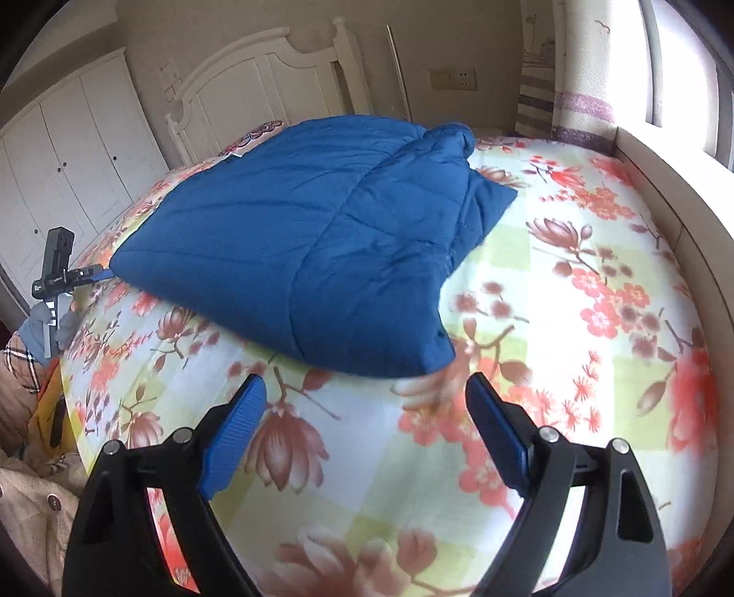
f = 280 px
I need to know which is nearer the camera, the spot at (519, 175) or the spot at (419, 402). -> The spot at (419, 402).
Tell me the distance between the spot at (291, 476) and the spot at (437, 413). -> 8 cm.
Identify the one closer to the camera: the spot at (291, 476) or the spot at (239, 112). -> The spot at (291, 476).
Could you tell me how far apart the spot at (393, 455) and the spot at (519, 175) really are? -> 32 cm.
Find out if the spot at (393, 455) is farther than 20 cm from the camera
Return a boolean. -> False
Along the viewing direction, how far away is the spot at (437, 413)? -> 13 cm.
how far is the spot at (239, 112) from the spot at (419, 402) in real life -> 167 cm.
Report the depth value at the spot at (161, 305). -> 26 cm.
